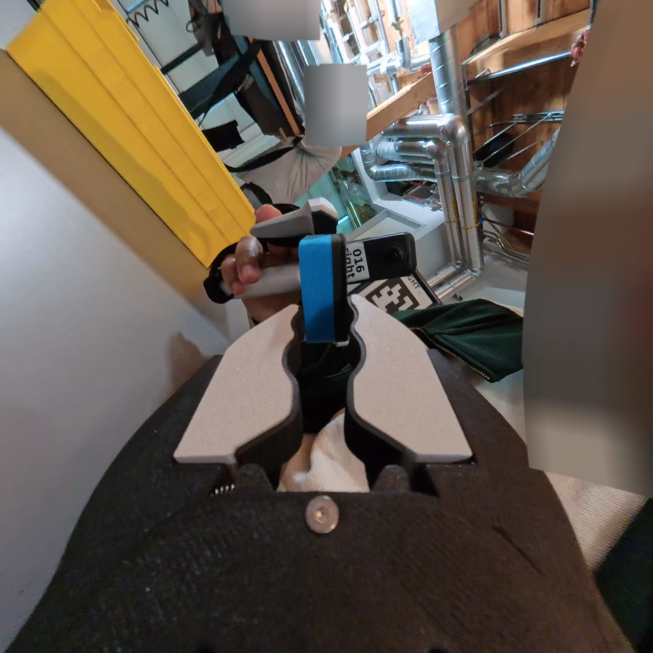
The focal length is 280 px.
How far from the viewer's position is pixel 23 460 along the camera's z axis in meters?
0.09

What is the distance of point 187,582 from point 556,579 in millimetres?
59

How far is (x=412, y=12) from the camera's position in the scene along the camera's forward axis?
2.08 metres

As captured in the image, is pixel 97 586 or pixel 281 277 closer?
pixel 97 586

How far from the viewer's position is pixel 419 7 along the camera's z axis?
79.05 inches

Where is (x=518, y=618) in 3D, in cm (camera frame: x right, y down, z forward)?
(2.7, 4.1, 3.9)

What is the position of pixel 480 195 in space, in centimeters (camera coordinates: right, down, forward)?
(160.9, -136.7, 288.4)

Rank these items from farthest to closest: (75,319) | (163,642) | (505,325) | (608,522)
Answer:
(505,325) → (608,522) → (75,319) → (163,642)

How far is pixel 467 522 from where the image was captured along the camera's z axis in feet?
0.16

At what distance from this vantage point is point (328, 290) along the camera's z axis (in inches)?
5.05

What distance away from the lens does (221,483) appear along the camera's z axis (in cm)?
6.1

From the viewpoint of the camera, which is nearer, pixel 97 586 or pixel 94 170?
pixel 97 586

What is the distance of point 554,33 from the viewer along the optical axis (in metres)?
1.85

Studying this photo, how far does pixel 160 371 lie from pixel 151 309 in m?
0.06

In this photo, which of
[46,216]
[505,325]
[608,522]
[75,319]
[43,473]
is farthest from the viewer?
[505,325]

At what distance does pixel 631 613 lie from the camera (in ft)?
0.55

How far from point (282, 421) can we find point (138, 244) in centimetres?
27.0

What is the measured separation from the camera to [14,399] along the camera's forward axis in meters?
0.10

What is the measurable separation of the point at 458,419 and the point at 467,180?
300.0 cm

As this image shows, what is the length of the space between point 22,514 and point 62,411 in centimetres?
3.9

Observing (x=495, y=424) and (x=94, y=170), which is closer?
(x=495, y=424)

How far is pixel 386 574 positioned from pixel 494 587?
0.63 inches

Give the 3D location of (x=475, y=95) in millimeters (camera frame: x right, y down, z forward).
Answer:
(1479, -2290, 2733)
